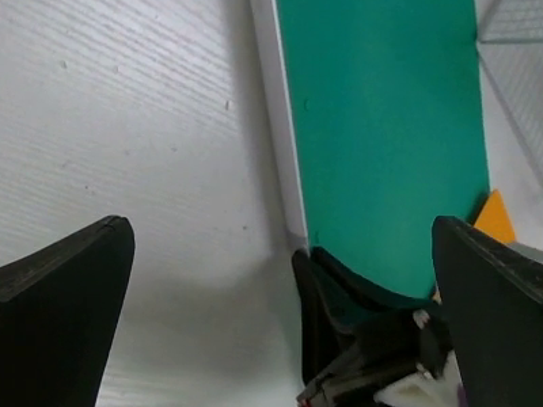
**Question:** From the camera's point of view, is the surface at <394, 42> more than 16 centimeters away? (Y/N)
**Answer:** Y

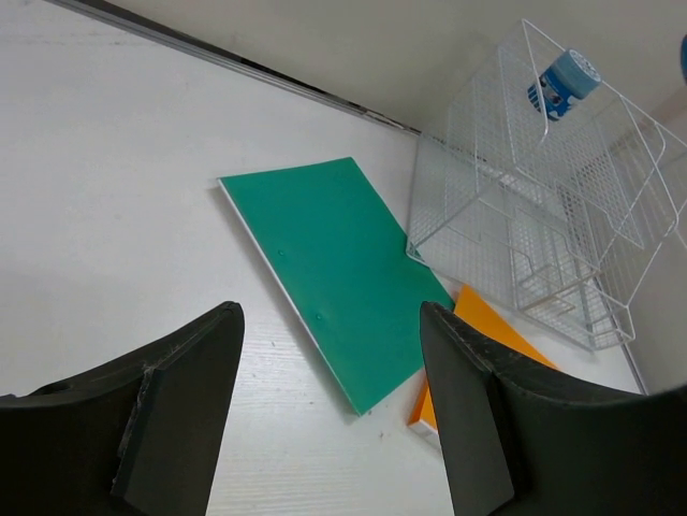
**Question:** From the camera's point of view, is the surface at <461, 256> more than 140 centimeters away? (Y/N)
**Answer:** N

